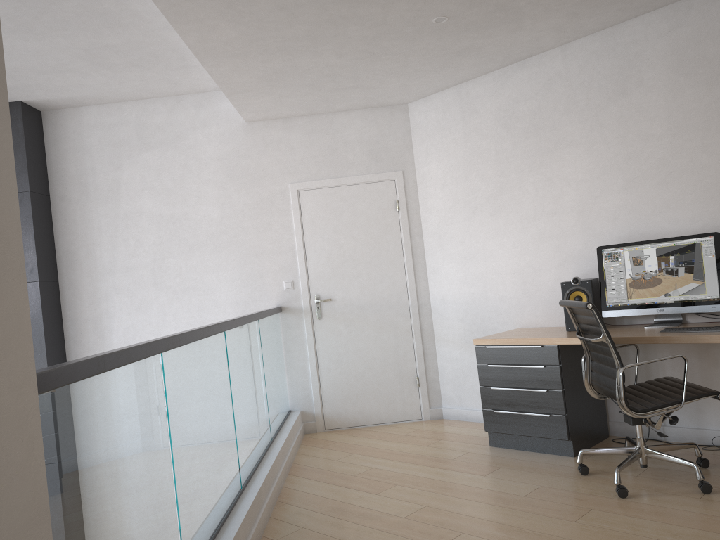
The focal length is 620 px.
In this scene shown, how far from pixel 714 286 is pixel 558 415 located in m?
1.18

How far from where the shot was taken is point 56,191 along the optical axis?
5.37 m

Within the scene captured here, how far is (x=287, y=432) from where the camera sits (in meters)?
4.52

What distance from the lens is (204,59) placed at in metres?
3.85

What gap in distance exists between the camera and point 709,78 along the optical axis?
368 cm

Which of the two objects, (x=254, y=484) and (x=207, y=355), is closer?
(x=207, y=355)

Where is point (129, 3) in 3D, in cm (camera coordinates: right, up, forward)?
(-135, 156, 365)

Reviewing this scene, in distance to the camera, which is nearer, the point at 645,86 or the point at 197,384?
the point at 197,384

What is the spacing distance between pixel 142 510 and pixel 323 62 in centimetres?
308

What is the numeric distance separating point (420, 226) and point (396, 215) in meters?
0.23

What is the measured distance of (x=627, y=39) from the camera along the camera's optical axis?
400 cm

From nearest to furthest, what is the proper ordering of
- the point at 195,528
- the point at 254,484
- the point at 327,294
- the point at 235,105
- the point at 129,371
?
the point at 129,371 < the point at 195,528 < the point at 254,484 < the point at 235,105 < the point at 327,294

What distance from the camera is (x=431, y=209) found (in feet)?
17.2

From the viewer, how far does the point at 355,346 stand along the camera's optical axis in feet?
17.4

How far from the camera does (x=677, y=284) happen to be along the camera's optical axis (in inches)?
147

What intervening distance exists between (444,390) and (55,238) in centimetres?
358

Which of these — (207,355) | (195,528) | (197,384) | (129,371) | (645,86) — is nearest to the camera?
(129,371)

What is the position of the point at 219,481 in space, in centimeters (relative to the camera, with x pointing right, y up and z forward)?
(-65, -98, 288)

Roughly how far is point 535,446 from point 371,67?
2775mm

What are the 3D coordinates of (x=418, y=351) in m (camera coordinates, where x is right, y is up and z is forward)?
(0.49, -0.69, 5.29)

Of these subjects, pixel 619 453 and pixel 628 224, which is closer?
pixel 619 453

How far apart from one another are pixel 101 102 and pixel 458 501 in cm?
431

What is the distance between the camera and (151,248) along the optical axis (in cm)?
535
